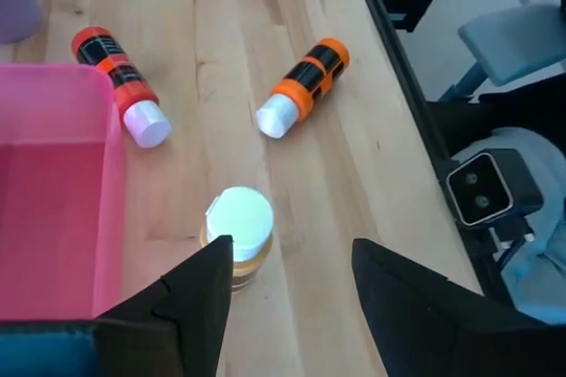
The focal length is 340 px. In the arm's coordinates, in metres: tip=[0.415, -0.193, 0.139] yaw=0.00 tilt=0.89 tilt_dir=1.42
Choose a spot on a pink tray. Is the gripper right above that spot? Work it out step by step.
Pink tray: pixel (25, 195)
Going straight down, the gripper lands at: (245, 318)
Offset right in the picture ≈ -0.150 m
Offset up in the picture ≈ 0.073 m
Picture right, in the arm's axes = (cos(yaw), sin(yaw)) = (cos(0.00), sin(0.00)) = (1.000, 0.000)
Picture up, in the arm's axes = (-sin(yaw), cos(yaw)) = (0.000, 1.000)
Move = offset right × picture right + offset up × picture up = -0.150 × (1.000, 0.000) + 0.073 × (0.000, 1.000) = (-0.150, 0.073) m
Goal = tip + move = (0.415, -0.193) + (-0.150, 0.073) = (0.265, -0.120) m
Length of the move = √((-0.150)² + 0.073²) = 0.167 m
Lined up (within 0.02 m)? 0.167 ≥ 0.02, so no
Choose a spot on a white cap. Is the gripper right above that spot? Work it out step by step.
White cap: pixel (240, 213)
Going straight down, the gripper lands at: (245, 318)
Offset right in the picture ≈ -0.016 m
Offset up in the picture ≈ 0.022 m
Picture right, in the arm's axes = (cos(yaw), sin(yaw)) = (cos(0.00), sin(0.00)) = (1.000, 0.000)
Picture up, in the arm's axes = (-sin(yaw), cos(yaw)) = (0.000, 1.000)
Move = offset right × picture right + offset up × picture up = -0.016 × (1.000, 0.000) + 0.022 × (0.000, 1.000) = (-0.016, 0.022) m
Goal = tip + move = (0.415, -0.193) + (-0.016, 0.022) = (0.399, -0.171) m
Length of the move = √((-0.016)² + 0.022²) = 0.027 m
Lined up (within 0.02 m)? 0.027 ≥ 0.02, so no
